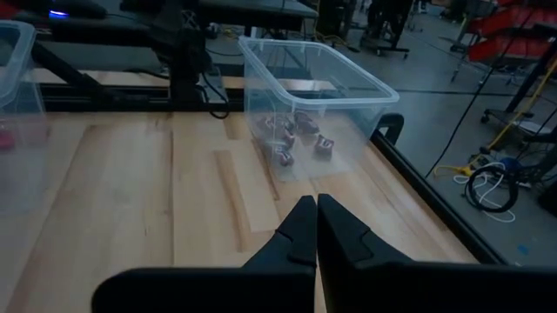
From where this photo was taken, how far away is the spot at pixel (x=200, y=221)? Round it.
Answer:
~36cm
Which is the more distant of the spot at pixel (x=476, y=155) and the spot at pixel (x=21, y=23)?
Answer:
the spot at pixel (x=476, y=155)
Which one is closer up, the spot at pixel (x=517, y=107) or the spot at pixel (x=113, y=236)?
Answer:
the spot at pixel (x=113, y=236)
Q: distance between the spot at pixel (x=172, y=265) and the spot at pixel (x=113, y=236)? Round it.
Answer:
~8cm
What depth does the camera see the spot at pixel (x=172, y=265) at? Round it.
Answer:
~31cm
